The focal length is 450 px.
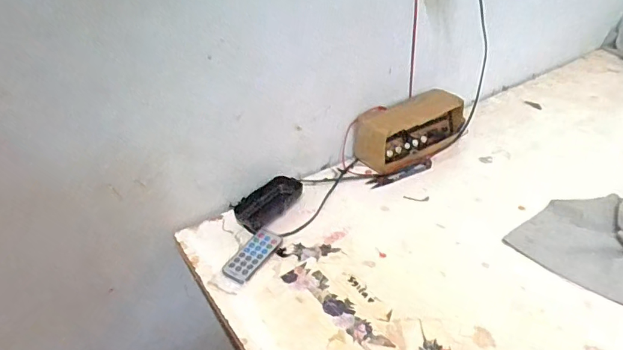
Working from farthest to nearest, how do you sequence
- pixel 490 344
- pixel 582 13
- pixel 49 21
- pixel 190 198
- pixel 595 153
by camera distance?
pixel 582 13 → pixel 595 153 → pixel 190 198 → pixel 490 344 → pixel 49 21

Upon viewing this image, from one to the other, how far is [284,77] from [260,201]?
17.9cm

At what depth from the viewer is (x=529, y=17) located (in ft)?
2.865

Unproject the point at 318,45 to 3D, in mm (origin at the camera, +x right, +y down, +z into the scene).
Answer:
(10, -182, 639)

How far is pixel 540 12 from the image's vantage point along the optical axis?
0.894m

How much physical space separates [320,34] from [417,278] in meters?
0.350

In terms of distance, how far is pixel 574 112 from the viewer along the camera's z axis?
0.832 meters

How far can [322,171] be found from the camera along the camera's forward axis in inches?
28.64

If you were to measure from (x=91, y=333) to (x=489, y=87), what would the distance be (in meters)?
0.809

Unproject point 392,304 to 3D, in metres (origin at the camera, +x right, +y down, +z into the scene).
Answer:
(0.091, 0.146, 0.512)

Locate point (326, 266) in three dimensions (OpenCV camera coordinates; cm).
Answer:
(1.9, 11.4, 56.7)

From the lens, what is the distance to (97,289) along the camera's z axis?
61.7 centimetres

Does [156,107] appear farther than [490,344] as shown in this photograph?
Yes

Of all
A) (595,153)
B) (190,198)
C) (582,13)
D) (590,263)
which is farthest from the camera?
(582,13)

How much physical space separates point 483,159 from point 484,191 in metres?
0.084

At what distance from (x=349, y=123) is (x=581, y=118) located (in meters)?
0.436

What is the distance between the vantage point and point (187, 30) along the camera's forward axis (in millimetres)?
508

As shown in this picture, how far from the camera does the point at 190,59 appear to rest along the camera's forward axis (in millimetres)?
531

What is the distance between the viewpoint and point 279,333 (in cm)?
49.6

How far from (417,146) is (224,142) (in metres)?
0.314

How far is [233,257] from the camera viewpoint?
58.3 cm

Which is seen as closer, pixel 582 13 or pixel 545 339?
pixel 545 339
